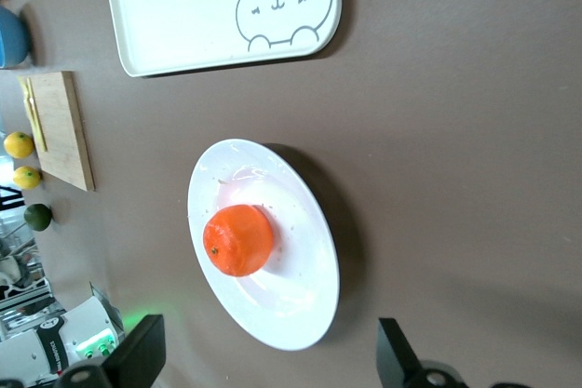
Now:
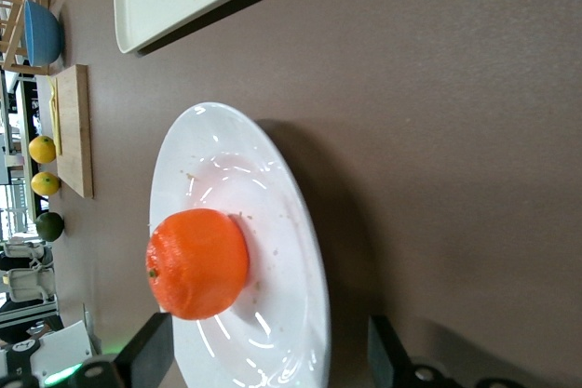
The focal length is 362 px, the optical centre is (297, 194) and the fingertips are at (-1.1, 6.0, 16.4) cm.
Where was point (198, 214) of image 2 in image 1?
[238, 209]
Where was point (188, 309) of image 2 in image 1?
[242, 269]
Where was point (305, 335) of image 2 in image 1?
[319, 276]
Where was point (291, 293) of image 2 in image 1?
[305, 253]
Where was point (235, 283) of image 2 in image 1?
[267, 250]
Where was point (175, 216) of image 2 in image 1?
[222, 212]
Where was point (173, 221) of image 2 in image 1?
[223, 216]
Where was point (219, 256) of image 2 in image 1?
[256, 235]
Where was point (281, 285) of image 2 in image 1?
[298, 248]
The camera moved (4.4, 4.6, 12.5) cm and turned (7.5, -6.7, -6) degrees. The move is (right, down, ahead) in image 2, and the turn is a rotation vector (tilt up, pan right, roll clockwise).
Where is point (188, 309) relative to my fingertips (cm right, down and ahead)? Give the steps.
Same point in image 1: (242, 269)
Lens distortion: small
With the camera's turn undone = (242, 269) rotated by (-7.5, 6.7, 6) degrees = (273, 315)
Shift in x = 273 - 188 = 85 px
Pixels from centre = 273 - 297 = -24 px
Depth = (focal length × move right - pixels from centre × move ahead) / shift = (362 × 4.4 - (-24) × 12.5) / 85 = (1592.8 - (-300)) / 85 = 1892.8 / 85 = 22.3 cm
Right of the camera = (x - centre x) × depth / focal length = (188 - 297) × 22.3 / 362 = -6.7 cm
Down from the camera = (y - centre y) × depth / focal length = (309 - 194) × 22.3 / 362 = 7.1 cm
From the fingertips = (right, down, depth) - fingertips = (-6.7, 7.1, 22.3) - (-1.1, 6.0, 16.4) = (-5.6, 1.1, 5.9) cm
Between the fingers? no
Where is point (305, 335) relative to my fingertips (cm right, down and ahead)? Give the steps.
Same point in image 1: (319, 276)
Lens distortion: small
With the camera's turn undone = (319, 276) rotated by (-7.5, 6.7, 6) degrees = (352, 333)
Shift in x = 352 - 305 = 47 px
Pixels from centre = 352 - 297 = 55 px
Depth = (focal length × move right - pixels from centre × move ahead) / shift = (362 × 4.4 - 55 × 12.5) / 47 = (1592.8 - 687.5) / 47 = 905.3 / 47 = 19.3 cm
Right of the camera = (x - centre x) × depth / focal length = (305 - 297) × 19.3 / 362 = 0.4 cm
Down from the camera = (y - centre y) × depth / focal length = (335 - 194) × 19.3 / 362 = 7.5 cm
From the fingertips = (right, down, depth) - fingertips = (0.4, 7.5, 19.3) - (-1.1, 6.0, 16.4) = (1.5, 1.5, 2.9) cm
Between the fingers? no
